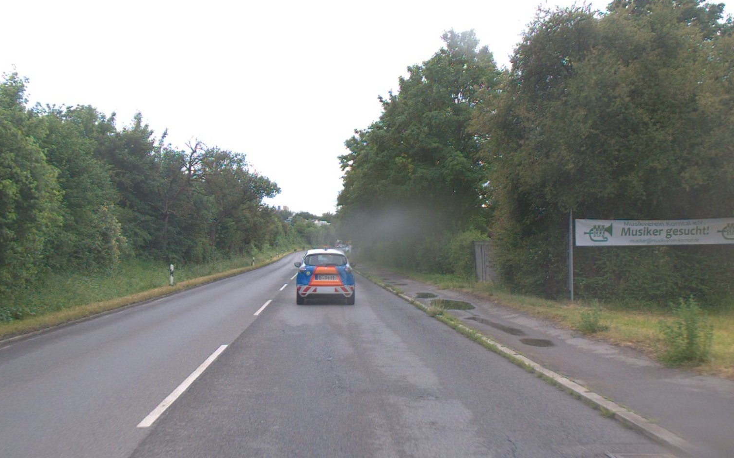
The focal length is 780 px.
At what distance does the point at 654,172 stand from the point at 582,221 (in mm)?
2172

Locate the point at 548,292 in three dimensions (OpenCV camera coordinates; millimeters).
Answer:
(5243, 1752, 22844)

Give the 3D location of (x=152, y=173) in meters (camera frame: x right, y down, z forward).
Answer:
(-13.62, -3.36, 49.43)

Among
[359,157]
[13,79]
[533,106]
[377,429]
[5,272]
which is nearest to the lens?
[377,429]

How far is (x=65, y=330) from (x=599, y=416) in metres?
13.3

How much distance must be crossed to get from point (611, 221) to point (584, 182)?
1568 mm

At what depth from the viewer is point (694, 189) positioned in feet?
67.9

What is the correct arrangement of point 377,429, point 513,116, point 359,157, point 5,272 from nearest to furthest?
point 377,429 < point 5,272 < point 513,116 < point 359,157

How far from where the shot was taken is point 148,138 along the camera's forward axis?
163 ft

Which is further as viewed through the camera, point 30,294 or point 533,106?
point 30,294

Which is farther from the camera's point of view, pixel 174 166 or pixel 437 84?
pixel 174 166

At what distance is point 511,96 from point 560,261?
4.58 m

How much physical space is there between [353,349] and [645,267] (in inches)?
470

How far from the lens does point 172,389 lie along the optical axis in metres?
8.89

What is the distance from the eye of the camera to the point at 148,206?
49.4 m

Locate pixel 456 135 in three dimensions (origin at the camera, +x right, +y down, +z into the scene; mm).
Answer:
(5412, -5345, 47568)

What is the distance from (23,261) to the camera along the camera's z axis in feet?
61.5

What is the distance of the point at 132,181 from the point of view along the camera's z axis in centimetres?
4704

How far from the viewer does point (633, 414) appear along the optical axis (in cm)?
744

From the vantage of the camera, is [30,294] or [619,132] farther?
[30,294]

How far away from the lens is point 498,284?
2845 cm

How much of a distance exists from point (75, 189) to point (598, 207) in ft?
65.1

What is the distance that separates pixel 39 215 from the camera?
18564 millimetres
